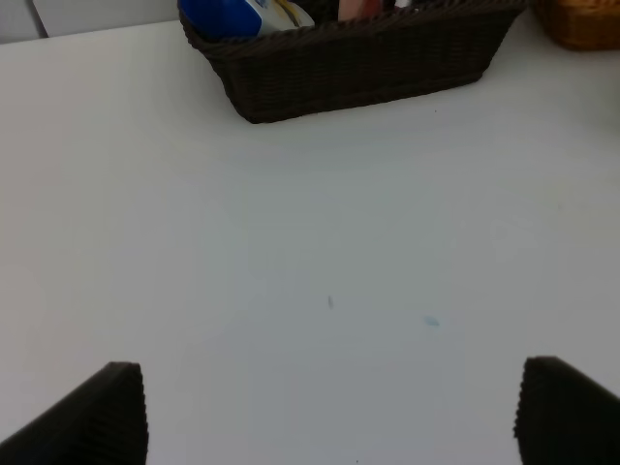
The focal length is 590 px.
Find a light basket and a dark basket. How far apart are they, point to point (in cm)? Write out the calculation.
Light basket: at (581, 23), depth ≈ 53.6 cm
Dark basket: at (358, 68), depth ≈ 49.7 cm
Difference in the image plane ≈ 21.0 cm
Depth difference = 53.6 - 49.7 = 3.9 cm
Distance = sqrt(difference in the image plane^2 + depth difference^2) = sqrt(21.0^2 + 3.9^2) = 21.4 cm
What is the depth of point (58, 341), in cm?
41.0
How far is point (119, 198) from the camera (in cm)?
48.3
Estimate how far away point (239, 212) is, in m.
0.473
